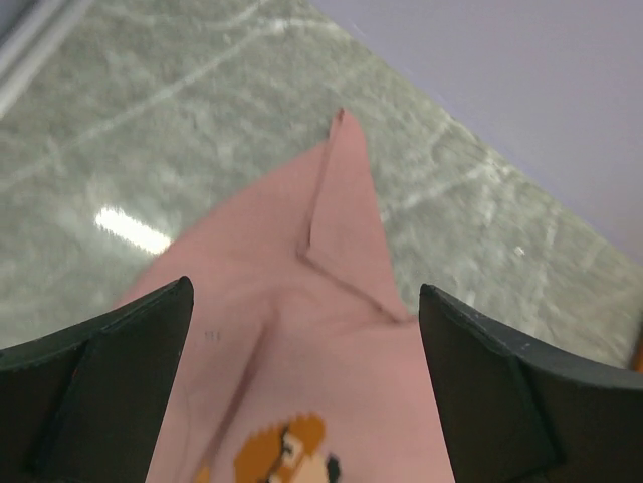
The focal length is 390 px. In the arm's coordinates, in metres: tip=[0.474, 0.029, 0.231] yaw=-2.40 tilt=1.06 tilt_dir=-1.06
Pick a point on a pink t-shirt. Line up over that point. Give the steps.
Pink t-shirt: pixel (302, 384)
Spot straight below the gripper: (223, 292)
Gap right in the picture ≈ 0.077 m
Gap up in the picture ≈ -0.084 m
Picture right, in the arm's axes = (cos(yaw), sin(yaw)) = (cos(-2.40), sin(-2.40)) = (-0.737, -0.675)
Picture up, in the arm's axes = (-sin(yaw), cos(yaw)) = (0.675, -0.737)
Move = gap right * picture right + gap up * picture up = 0.077 * (-0.737, -0.675) + (-0.084) * (0.675, -0.737) = (-0.113, 0.010) m
New position = tip + move = (0.474, 0.029) + (-0.113, 0.010) = (0.361, 0.039) m
Length of the move = sqrt((-0.113)^2 + 0.010^2) = 0.113 m
Already lined up (within 0.02 m)? 0.113 >= 0.02, so no
